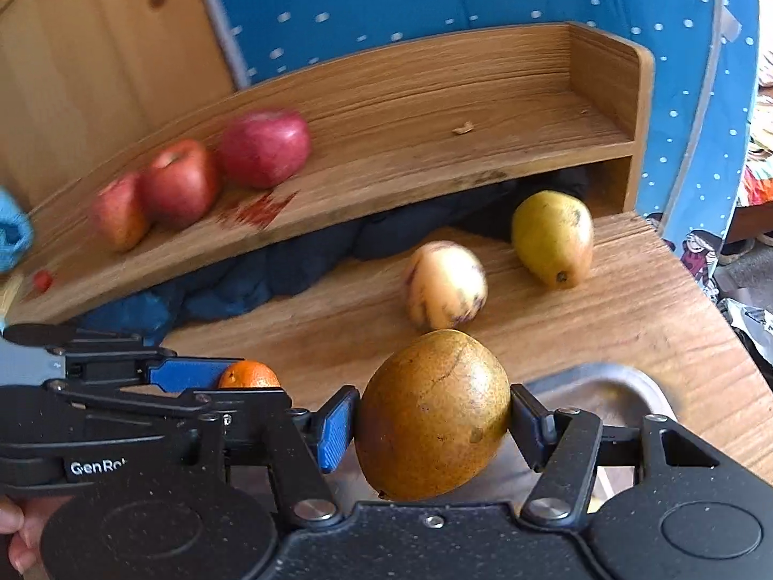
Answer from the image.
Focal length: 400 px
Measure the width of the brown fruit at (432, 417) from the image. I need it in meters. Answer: 0.057 m
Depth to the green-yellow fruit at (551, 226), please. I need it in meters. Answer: 0.234 m
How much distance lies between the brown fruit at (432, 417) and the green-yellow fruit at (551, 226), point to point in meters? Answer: 0.161 m
